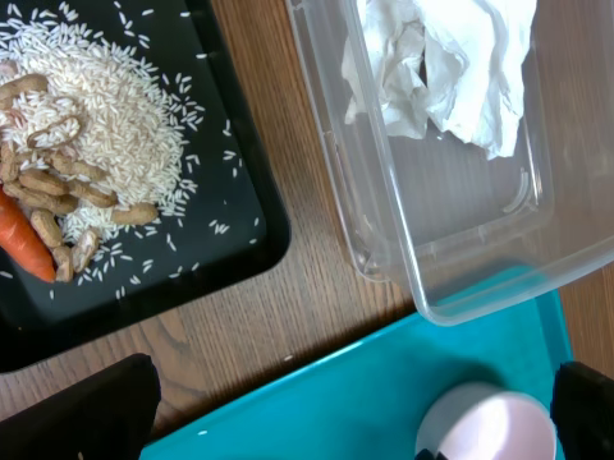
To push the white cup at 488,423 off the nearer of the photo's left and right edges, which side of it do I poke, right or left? Left.
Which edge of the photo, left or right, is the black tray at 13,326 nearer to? Left.
